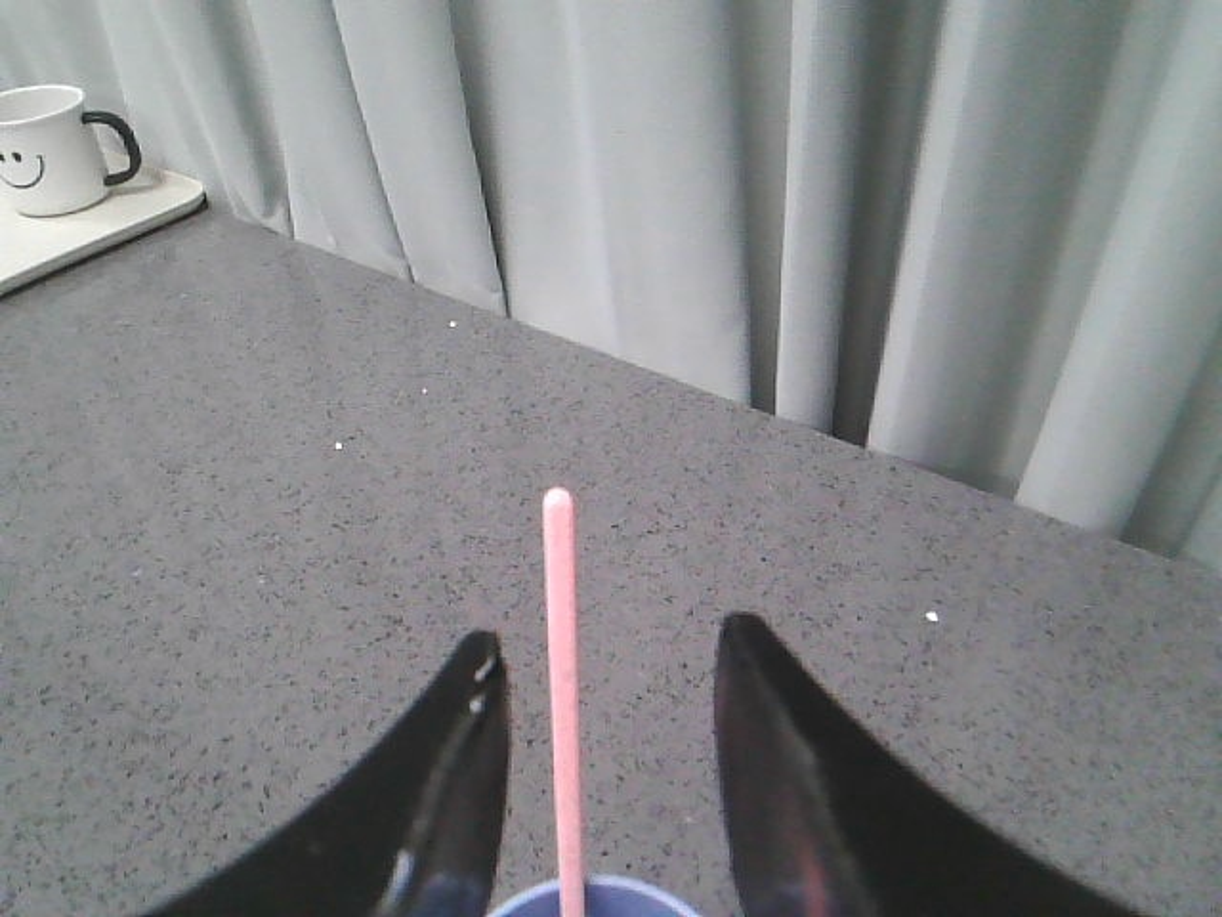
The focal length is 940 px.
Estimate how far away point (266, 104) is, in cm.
73.3
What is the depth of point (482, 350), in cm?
64.2
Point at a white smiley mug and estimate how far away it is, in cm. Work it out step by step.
Location: (52, 167)
Opposite edges: (70, 86), (70, 211)
Size in the image = 211 - 86 = 125 px
Physical size ~ 10.9 cm
Distance from the camera = focal length * physical size / size in the image = 940 * 10.9 / 125 = 82.0 cm
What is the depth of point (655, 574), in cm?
47.5
